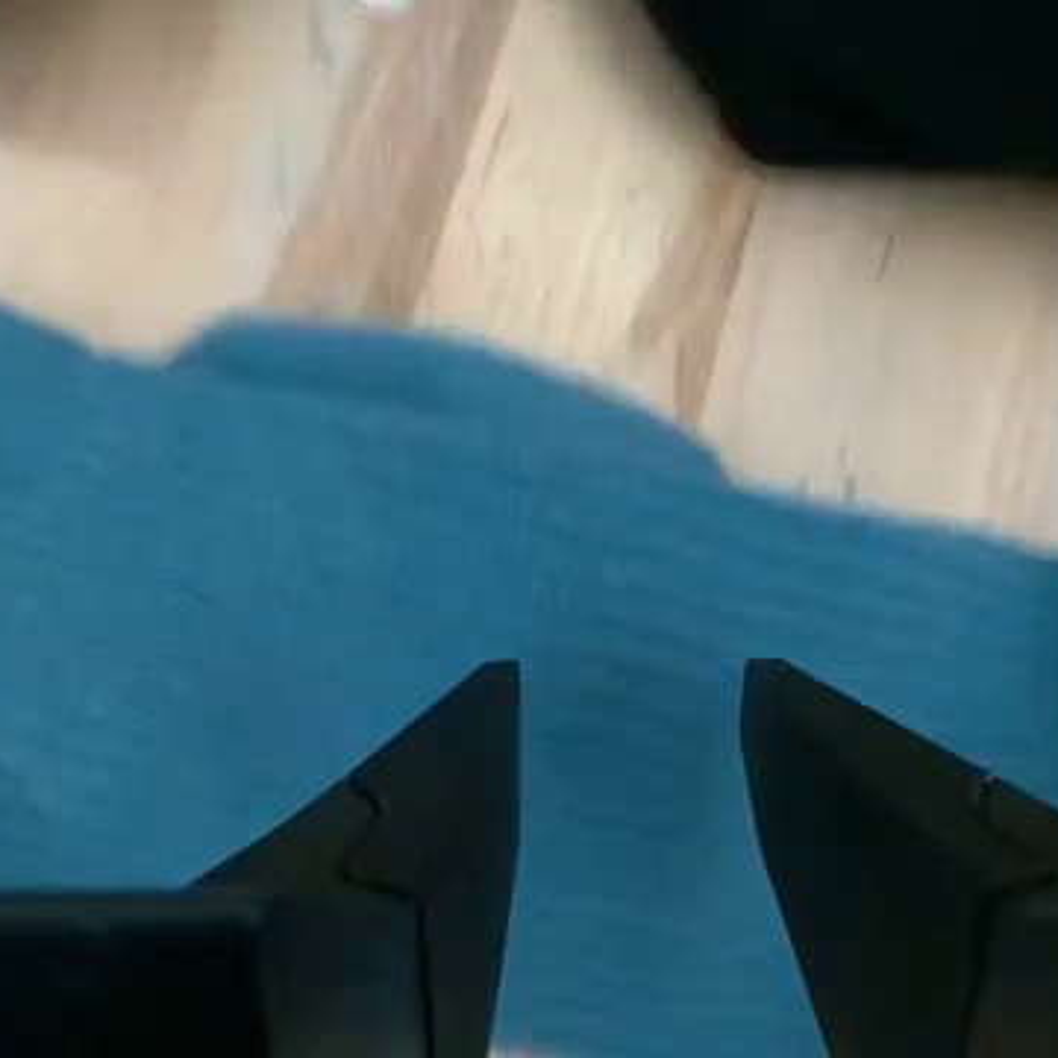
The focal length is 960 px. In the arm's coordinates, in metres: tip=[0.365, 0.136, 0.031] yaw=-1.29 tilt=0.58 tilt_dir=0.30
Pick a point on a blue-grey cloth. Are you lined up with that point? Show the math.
Blue-grey cloth: pixel (471, 559)
Where the gripper would land: (614, 706)
Gap right in the image ≈ -0.020 m
Gap up in the image ≈ 0.020 m
Image right, in the arm's axes = (cos(yaw), sin(yaw)) = (cos(-1.29), sin(-1.29)) = (0.277, -0.961)
Image up, in the arm's axes = (-sin(yaw), cos(yaw)) = (0.961, 0.277)
Move = gap right × image right + gap up × image up = -0.020 × (0.277, -0.961) + 0.020 × (0.961, 0.277) = (0.014, 0.025) m
New position = tip + move = (0.365, 0.136) + (0.014, 0.025) = (0.379, 0.161) m
Distance to move = √(0.014² + 0.025²) = 0.029 m
Lined up (within 0.02 m)? 0.029 ≥ 0.02, so no
